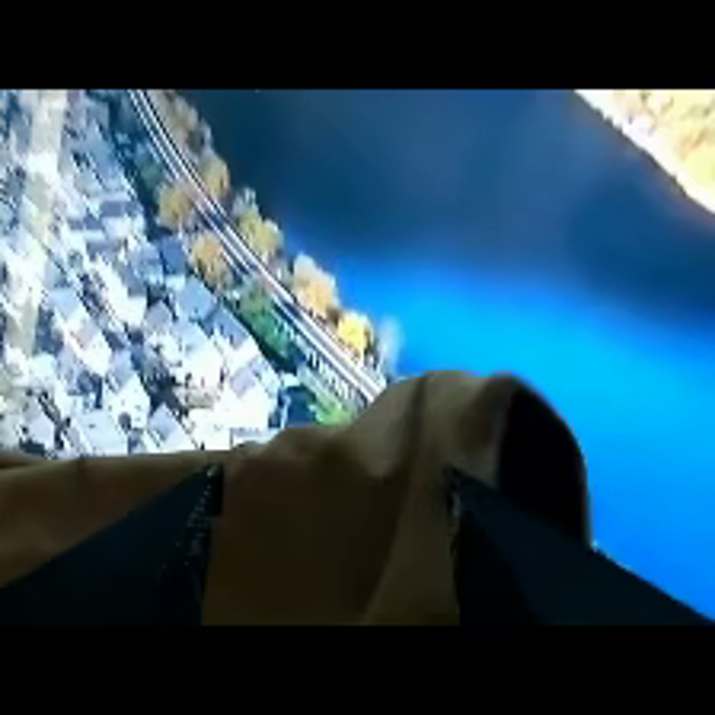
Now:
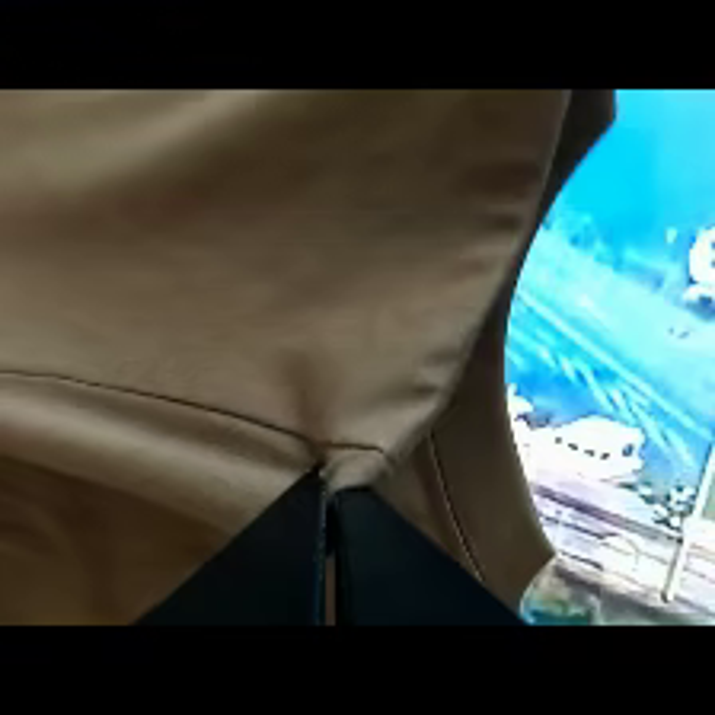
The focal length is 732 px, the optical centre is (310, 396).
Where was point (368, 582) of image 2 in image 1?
on the gripper
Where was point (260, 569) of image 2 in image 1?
on the gripper
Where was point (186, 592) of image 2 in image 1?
on the gripper
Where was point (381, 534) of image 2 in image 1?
on the gripper
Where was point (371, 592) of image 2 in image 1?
on the gripper
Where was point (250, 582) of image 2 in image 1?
on the gripper
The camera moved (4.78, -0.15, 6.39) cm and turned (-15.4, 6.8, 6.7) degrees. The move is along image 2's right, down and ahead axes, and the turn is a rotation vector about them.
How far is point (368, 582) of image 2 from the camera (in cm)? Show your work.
Match in image 1: it moves with the camera, so can't triangulate
Depth by eye ≈ 11.2 cm
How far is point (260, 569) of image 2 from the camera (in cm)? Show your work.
Match in image 1: it moves with the camera, so can't triangulate
Depth by eye ≈ 11.4 cm
